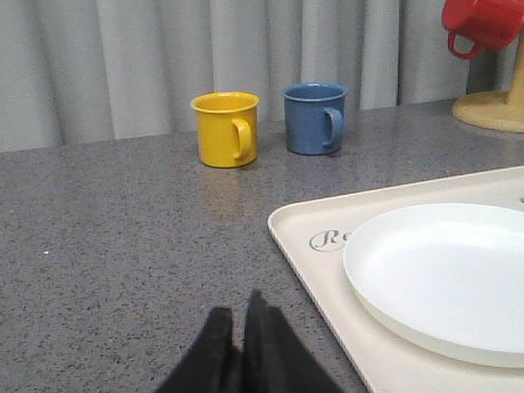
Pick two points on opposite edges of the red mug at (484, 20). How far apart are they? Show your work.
Real span ≈ 9.1 cm
Edge pixels: (444, 7), (518, 31)
Span in pixels = √((518 − 444)² + (31 − 7)²) = 78 px
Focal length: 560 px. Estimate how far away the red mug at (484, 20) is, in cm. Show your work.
Distance from the camera = focal length × real span ÷ span in pixels = 560 × 9.1 ÷ 78 = 65.3 cm
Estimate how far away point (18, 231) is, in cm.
51.7
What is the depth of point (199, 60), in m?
0.74
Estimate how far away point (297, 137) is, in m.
0.65
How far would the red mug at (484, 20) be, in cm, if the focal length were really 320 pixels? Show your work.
Distance from the camera = focal length × real span ÷ span in pixels = 320 × 9.1 ÷ 78 = 37.3 cm
